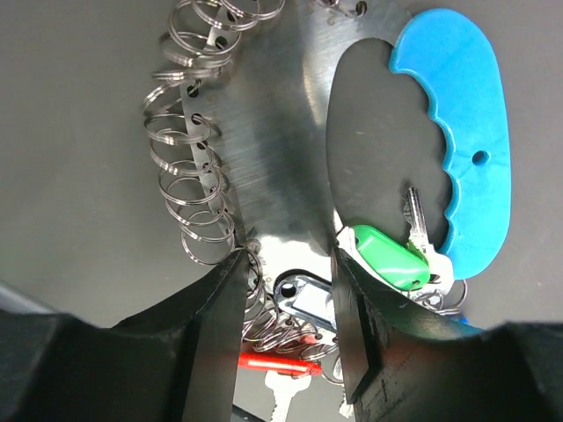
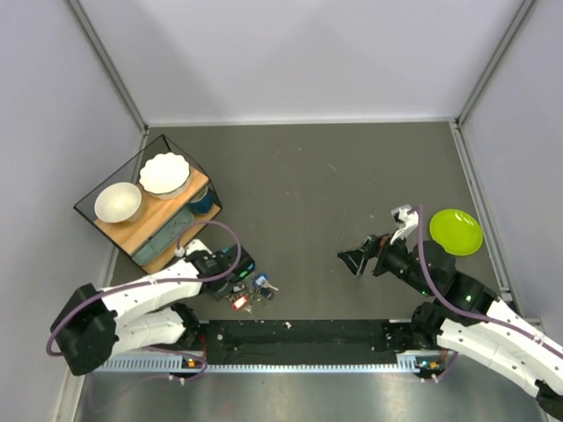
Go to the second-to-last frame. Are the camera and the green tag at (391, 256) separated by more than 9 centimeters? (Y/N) Y.
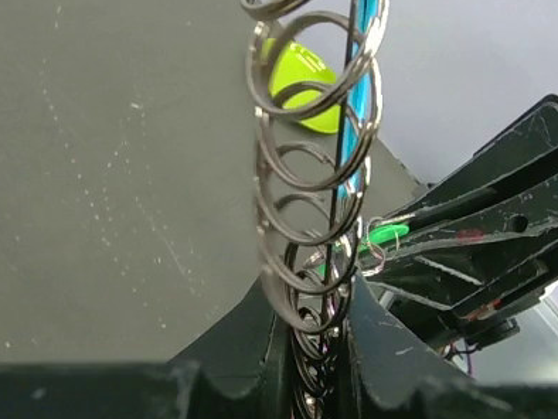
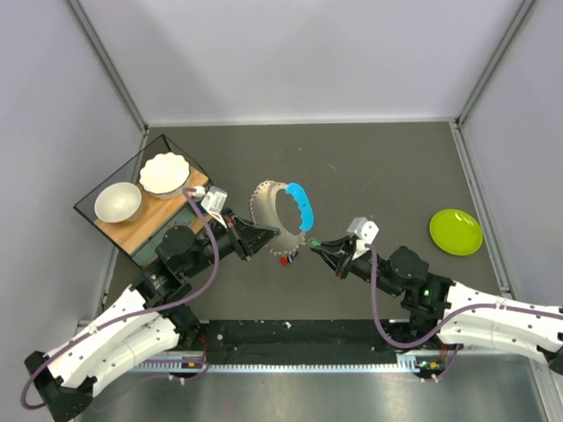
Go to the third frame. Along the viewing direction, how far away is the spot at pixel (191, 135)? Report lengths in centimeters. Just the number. 56.6
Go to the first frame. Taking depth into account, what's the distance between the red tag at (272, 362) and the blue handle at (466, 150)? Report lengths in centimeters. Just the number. 13.0
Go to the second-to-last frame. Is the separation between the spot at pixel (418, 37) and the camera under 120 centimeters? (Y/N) Y.
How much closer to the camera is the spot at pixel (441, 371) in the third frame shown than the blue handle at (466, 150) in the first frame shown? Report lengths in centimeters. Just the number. 6.6
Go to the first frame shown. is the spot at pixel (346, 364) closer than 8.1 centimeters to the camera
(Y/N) N.
